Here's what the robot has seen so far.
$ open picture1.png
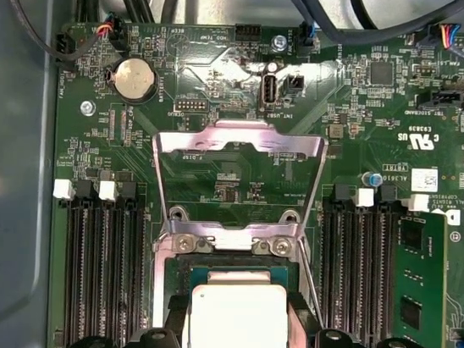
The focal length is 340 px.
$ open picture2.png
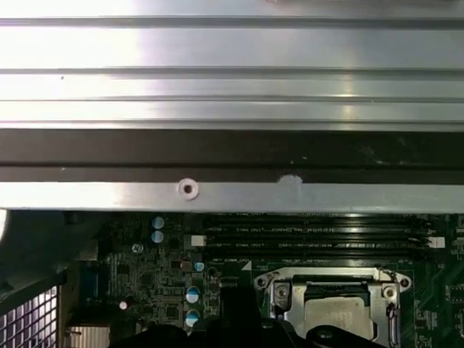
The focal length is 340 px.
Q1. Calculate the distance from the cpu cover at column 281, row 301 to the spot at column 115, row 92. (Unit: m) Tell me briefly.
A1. Estimated: 0.191 m.

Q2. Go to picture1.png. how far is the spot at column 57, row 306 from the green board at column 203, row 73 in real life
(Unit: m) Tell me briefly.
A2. Roughly 0.135 m in a straight line.

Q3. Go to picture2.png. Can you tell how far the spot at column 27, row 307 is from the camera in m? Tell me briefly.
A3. Around 0.153 m.

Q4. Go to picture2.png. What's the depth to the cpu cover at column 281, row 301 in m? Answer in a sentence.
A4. Its depth is about 0.216 m.

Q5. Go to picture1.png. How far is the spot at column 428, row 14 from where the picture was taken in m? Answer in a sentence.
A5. I'd estimate 0.161 m.

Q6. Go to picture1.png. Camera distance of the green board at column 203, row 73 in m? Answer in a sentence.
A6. The depth is 0.167 m.

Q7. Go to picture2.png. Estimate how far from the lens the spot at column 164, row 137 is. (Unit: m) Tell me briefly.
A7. 0.074 m.

